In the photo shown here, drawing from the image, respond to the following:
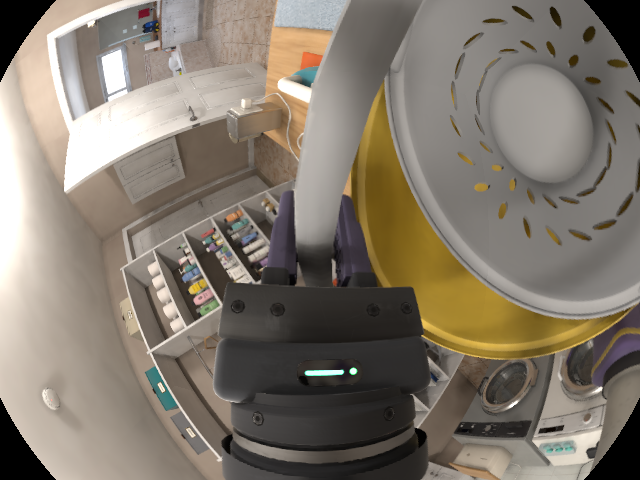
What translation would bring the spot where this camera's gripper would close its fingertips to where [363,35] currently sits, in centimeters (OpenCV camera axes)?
(1.2, -2.3, -9.7)

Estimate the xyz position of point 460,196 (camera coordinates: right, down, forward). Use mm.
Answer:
(100, -31, 128)

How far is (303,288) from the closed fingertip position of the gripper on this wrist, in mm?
70

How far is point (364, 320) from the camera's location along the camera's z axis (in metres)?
0.065

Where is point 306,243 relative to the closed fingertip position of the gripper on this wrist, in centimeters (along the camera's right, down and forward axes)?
(-0.3, 2.4, -4.2)

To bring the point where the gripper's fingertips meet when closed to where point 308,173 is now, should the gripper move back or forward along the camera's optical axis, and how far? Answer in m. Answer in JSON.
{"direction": "back", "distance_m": 0.067}

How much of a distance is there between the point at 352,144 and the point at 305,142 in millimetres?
13

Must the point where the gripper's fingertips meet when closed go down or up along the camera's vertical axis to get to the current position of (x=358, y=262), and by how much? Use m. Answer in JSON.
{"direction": "down", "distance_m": 0.032}

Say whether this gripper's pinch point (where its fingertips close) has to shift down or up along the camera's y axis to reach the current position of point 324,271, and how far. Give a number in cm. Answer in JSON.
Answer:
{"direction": "down", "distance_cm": 3.8}

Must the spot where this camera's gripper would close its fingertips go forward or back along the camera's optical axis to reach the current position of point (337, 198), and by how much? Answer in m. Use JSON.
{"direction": "back", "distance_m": 0.056}

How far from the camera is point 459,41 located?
0.078m

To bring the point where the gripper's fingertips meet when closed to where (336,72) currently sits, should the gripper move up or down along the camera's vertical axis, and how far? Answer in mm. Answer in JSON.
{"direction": "up", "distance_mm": 16}

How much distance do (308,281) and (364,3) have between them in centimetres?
11.7

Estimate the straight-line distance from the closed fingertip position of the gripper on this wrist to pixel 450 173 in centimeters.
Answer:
9.8

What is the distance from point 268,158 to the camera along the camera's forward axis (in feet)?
8.448

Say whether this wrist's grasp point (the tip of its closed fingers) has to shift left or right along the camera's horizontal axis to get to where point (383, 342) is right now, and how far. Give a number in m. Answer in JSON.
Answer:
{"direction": "right", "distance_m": 0.023}

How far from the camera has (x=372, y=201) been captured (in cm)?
22.0

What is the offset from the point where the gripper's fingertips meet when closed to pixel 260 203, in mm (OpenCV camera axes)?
(-617, -358, 2033)

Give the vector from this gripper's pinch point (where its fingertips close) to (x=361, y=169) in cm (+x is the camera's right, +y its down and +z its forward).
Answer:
(4.2, -4.4, 6.6)

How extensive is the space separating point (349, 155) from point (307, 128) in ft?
0.049
